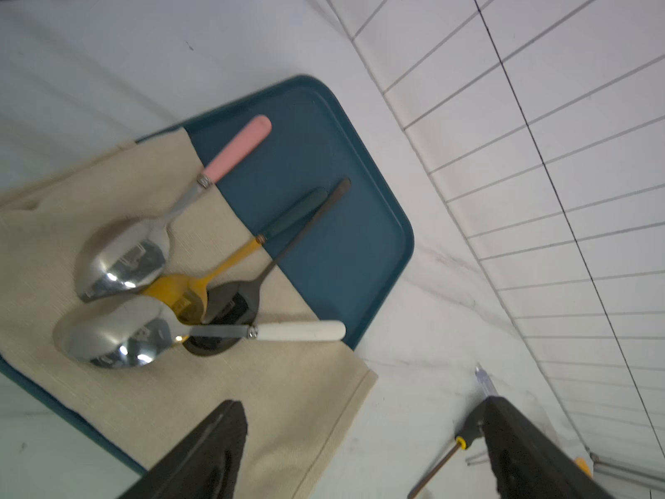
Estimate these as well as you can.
**Question:** To turn away from the beige cloth seen at x=50, y=223, should the wrist camera pan right or left?
A: right
B: left
**Answer:** A: right

**Question:** Hooking the beige cloth seen at x=50, y=223 and towing it rightward across the picture would take it which way, toward the centre or away from the centre?
A: away from the centre
B: toward the centre
**Answer:** B: toward the centre

